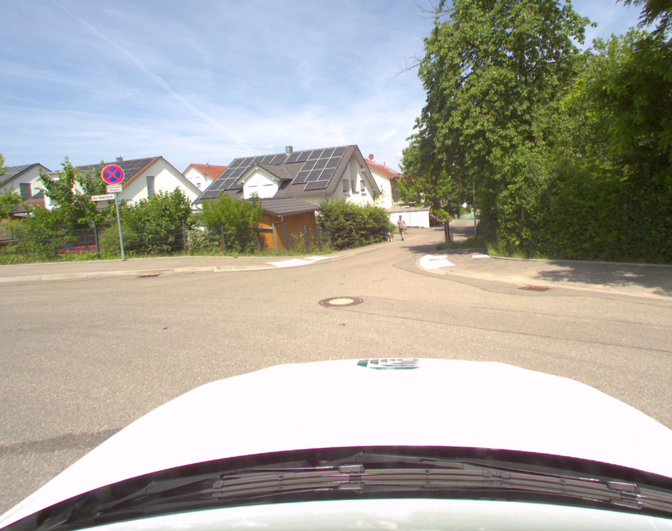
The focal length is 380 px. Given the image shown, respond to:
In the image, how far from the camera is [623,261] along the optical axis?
792cm

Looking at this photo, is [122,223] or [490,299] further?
[122,223]

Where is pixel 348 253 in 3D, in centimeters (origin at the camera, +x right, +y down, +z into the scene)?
(62, -52, 1647)

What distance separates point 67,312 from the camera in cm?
715

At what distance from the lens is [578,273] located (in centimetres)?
757

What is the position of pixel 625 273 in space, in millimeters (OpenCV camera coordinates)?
(5860, 184, 7111)

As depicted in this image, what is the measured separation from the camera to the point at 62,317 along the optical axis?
6717 mm

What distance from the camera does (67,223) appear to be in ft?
45.3

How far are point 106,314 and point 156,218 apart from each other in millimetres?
7681

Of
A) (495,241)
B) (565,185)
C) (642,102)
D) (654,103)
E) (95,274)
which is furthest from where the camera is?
(495,241)

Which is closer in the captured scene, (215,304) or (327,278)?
(215,304)

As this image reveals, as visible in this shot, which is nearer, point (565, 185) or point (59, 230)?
point (565, 185)

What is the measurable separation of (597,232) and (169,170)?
40.8 meters

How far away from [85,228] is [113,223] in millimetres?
862

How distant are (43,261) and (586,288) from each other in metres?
14.8

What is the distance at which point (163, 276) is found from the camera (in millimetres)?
10534

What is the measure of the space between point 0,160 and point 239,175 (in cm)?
1868

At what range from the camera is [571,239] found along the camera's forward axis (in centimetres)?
894

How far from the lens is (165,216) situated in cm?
1373

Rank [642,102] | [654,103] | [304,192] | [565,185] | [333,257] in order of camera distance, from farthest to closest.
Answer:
[304,192] → [333,257] → [565,185] → [654,103] → [642,102]

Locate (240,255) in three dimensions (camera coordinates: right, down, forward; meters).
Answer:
(-3.23, -0.42, 13.73)

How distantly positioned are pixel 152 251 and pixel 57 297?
5.53 metres

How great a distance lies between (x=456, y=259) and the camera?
11660mm
